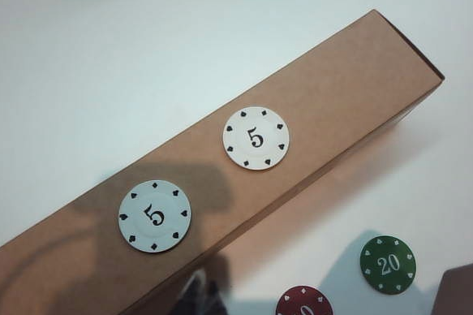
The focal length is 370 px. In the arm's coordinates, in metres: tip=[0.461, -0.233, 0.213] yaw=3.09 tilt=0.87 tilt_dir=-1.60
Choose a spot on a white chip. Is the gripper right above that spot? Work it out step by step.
White chip: at (155, 209)
Where the gripper would land: (227, 292)
Error right in the picture ≈ -0.037 m
Error up in the picture ≈ 0.041 m
Picture right, in the arm's axes = (cos(yaw), sin(yaw)) = (cos(3.09), sin(3.09)) = (-0.999, 0.052)
Picture up, in the arm's axes = (-sin(yaw), cos(yaw)) = (-0.052, -0.999)
Move = error right × picture right + error up × picture up = -0.037 × (-0.999, 0.052) + 0.041 × (-0.052, -0.999) = (0.035, -0.043) m
New position = tip + move = (0.461, -0.233) + (0.035, -0.043) = (0.496, -0.276) m
Length of the move = √(0.035² + (-0.043)²) = 0.055 m
Lined up (within 0.02 m)? 0.055 ≥ 0.02, so no
